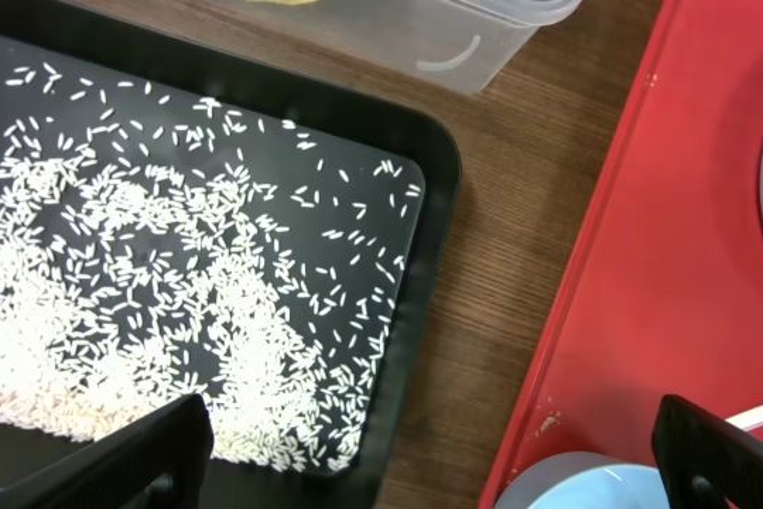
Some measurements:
(1) From the wrist camera view, is the red tray at pixel (681, 318) on the gripper's left side? Answer in JSON.
Solution: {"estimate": false}
(2) The black tray at pixel (47, 23): left or right of the hand? Answer in JSON.
Solution: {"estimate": "left"}
(3) Moving forward 0.3 meters along where it's aimed, does the hand stay short of the black tray at pixel (47, 23)? Answer in JSON.
Solution: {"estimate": false}
(4) Up or down from the gripper's aim in the wrist cam: how far to the black tray at pixel (47, 23)? Give it in m. No need to be exact. Answer in JSON. Use signs: + is down.
Solution: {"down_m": -0.08}
